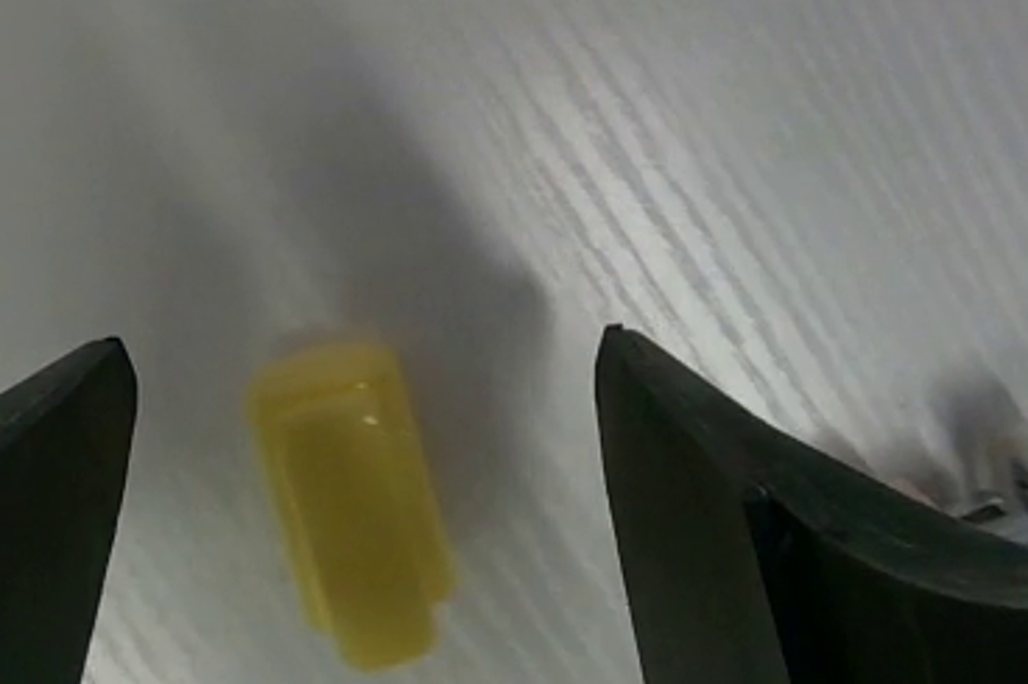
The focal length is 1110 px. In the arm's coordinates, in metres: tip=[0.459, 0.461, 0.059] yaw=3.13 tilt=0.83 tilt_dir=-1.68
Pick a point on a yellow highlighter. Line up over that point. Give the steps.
Yellow highlighter: pixel (331, 414)
Where the gripper would land: (358, 337)
Error right in the picture ≈ -0.004 m
Error up in the picture ≈ -0.009 m
Picture right, in the arm's axes = (cos(yaw), sin(yaw)) = (cos(3.13), sin(3.13)) = (-1.000, 0.012)
Picture up, in the arm's axes = (-sin(yaw), cos(yaw)) = (-0.012, -1.000)
Move = error right × picture right + error up × picture up = -0.004 × (-1.000, 0.012) + (-0.009) × (-0.012, -1.000) = (0.004, 0.009) m
Goal = tip + move = (0.459, 0.461) + (0.004, 0.009) = (0.463, 0.470) m
Length of the move = √(0.004² + 0.009²) = 0.010 m
Already lined up (within 0.02 m)? 0.010 < 0.02, so yes
